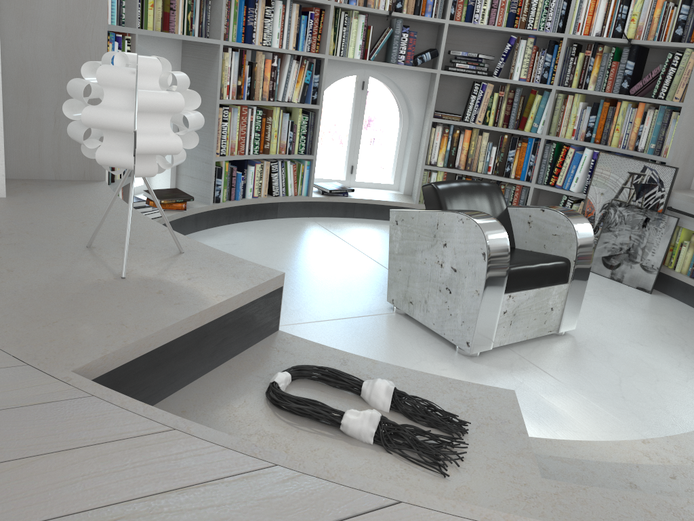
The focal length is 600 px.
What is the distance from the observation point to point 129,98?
1.39m

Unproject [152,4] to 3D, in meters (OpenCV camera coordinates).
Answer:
(-1.08, -1.32, 3.34)

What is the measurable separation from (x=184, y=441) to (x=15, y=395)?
29 centimetres

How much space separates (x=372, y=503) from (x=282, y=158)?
13.0 ft

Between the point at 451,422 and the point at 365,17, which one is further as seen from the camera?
the point at 365,17

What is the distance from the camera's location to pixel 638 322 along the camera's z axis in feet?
11.8

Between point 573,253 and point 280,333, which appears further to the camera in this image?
point 573,253

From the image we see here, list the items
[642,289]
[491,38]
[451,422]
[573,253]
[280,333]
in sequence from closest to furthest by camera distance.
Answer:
[451,422], [280,333], [573,253], [642,289], [491,38]

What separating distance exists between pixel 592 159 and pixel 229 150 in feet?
8.93

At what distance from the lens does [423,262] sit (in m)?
3.04

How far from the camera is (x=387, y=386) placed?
138 cm

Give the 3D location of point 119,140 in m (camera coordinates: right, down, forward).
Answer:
(-0.54, -0.24, 1.42)

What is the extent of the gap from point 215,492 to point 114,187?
2498mm

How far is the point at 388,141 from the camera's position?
32622mm

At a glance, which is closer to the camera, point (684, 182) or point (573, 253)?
point (573, 253)

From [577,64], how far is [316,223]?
91.9 inches

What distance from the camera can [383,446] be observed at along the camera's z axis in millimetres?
1229

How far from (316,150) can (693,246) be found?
2.77 meters

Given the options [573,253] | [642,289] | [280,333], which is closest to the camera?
[280,333]

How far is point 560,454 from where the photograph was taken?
1.90 meters

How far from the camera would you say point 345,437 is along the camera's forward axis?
4.12 feet

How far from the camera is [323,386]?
1.44m

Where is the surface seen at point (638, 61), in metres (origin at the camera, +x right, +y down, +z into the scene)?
(2.10, -1.31, 4.34)
